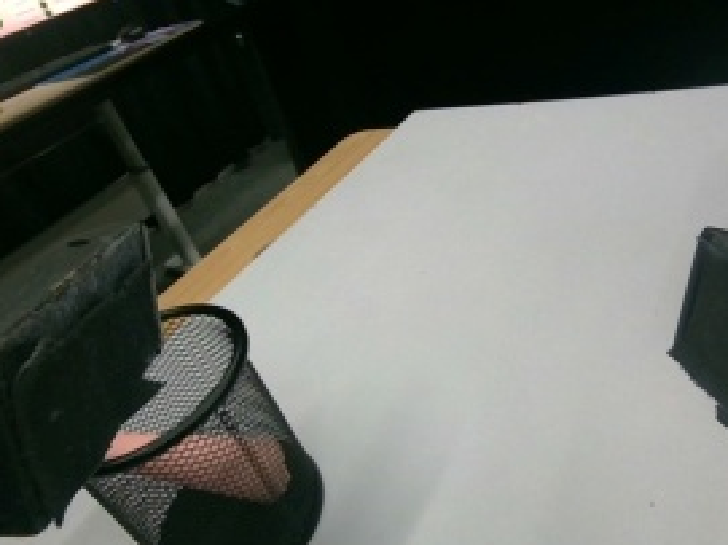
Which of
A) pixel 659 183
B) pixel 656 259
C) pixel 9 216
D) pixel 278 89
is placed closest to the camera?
pixel 656 259

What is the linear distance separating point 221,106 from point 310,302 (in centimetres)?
227.2

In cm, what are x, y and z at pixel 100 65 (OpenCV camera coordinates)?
(-57.7, -45.4, 128.7)

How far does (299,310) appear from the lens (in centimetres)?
41.6

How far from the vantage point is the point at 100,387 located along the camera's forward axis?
0.266 feet

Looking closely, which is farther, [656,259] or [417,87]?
[417,87]

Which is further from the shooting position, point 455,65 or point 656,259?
point 455,65

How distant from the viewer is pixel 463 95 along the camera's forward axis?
1.389 metres

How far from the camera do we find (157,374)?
27.4cm

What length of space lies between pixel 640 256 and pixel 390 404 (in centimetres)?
17.5

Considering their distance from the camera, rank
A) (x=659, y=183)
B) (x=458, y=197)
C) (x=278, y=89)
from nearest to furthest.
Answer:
1. (x=659, y=183)
2. (x=458, y=197)
3. (x=278, y=89)

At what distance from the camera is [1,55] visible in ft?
5.137

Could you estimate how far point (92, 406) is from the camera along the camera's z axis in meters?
0.079

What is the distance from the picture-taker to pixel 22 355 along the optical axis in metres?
0.067

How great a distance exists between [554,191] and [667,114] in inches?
5.26

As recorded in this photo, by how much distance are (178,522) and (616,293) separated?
25.3 cm

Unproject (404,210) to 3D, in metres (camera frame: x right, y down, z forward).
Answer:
(0.034, -0.052, 0.487)

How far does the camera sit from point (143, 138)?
2262mm

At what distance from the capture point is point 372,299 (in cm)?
39.9

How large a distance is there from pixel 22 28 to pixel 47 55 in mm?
264

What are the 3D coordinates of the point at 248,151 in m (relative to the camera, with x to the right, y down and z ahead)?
(-0.524, -0.550, 2.666)

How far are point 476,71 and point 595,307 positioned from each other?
1.121 metres

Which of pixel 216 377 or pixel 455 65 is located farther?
pixel 455 65
